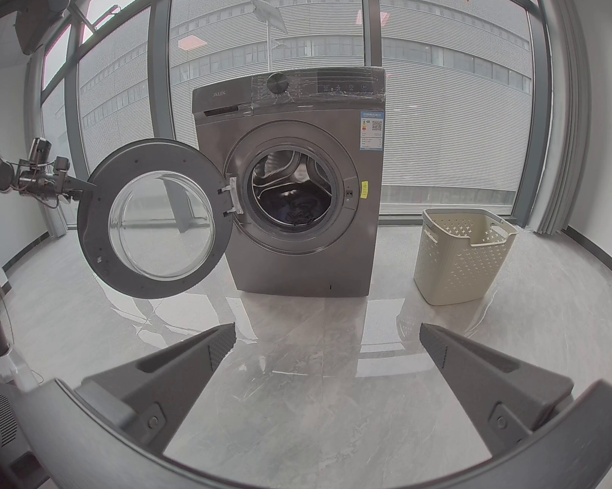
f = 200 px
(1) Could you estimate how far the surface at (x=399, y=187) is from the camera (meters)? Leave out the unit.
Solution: 1.282
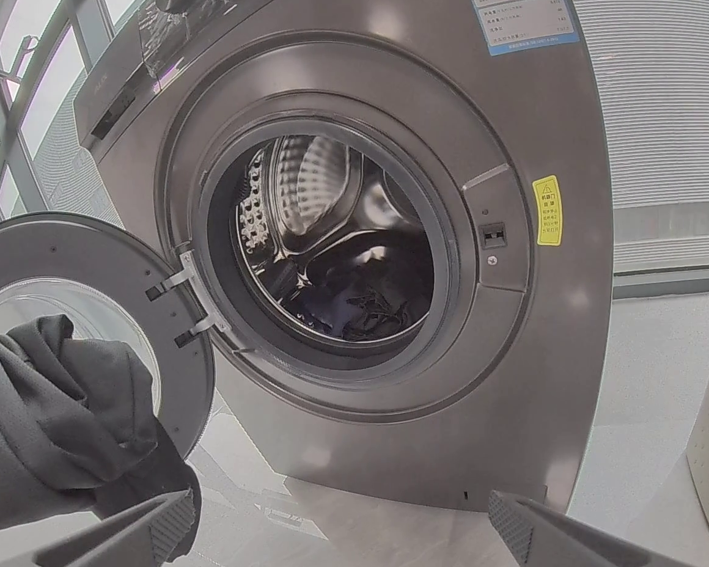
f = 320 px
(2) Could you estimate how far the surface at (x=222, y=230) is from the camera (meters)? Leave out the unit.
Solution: 0.407
